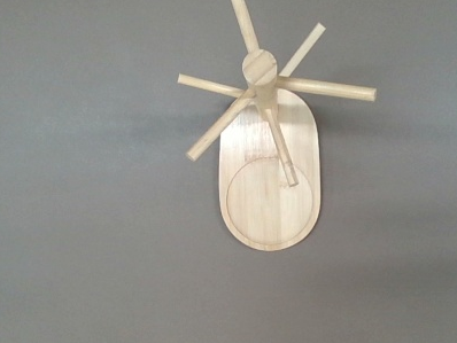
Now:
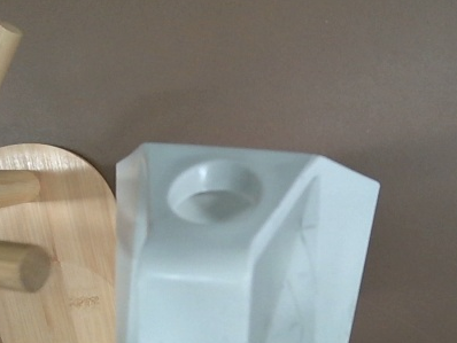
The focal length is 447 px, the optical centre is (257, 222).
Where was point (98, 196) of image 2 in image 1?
[307, 123]
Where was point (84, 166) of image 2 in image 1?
[302, 105]
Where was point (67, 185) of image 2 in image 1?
[292, 114]
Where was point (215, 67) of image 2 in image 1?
[389, 53]
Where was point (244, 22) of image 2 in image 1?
[411, 27]
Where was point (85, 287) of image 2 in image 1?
[290, 176]
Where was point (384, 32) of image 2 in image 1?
out of view
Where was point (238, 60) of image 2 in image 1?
[404, 50]
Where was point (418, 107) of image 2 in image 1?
out of view
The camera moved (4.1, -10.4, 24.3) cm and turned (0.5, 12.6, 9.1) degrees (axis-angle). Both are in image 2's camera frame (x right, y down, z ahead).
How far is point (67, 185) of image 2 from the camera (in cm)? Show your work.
Same point in image 1: (292, 114)
Lens distortion: small
Without the rotation = (292, 114) rotated by (-0.5, -12.6, -9.1) degrees = (176, 121)
Shift in x = 176 - 67 = 109 px
Pixels from centre = 176 - 257 = -81 px
Depth = (focal length * move right - pixels from centre * move ahead) / shift = (447 * 4.1 - (-81) * 24.3) / 109 = (1832.7 - (-1968.3)) / 109 = 3801 / 109 = 34.9 cm
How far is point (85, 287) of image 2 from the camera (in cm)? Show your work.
Same point in image 1: (290, 176)
Lens distortion: small
Without the rotation = (290, 176) rotated by (-0.5, -12.6, -9.1) degrees = (184, 183)
Shift in y = 183 - 287 = -104 px
Pixels from centre = 183 - 222 = -39 px
Depth = (focal length * move down - pixels from centre * move ahead) / shift = (447 * (-10.4) - (-39) * 24.3) / (-104) = (-4648.8 - (-947.7)) / (-104) = -3701.1 / (-104) = 35.6 cm
